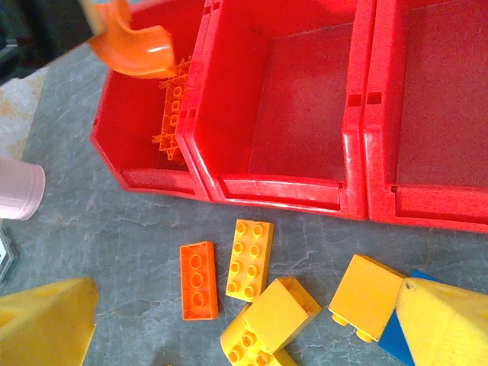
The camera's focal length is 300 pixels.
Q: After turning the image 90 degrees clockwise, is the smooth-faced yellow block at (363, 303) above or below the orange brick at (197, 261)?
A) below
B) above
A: A)
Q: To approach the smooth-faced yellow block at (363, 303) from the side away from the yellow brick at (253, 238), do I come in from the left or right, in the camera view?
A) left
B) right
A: B)
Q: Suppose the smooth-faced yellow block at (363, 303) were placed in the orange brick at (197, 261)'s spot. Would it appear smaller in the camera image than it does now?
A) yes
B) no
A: A)
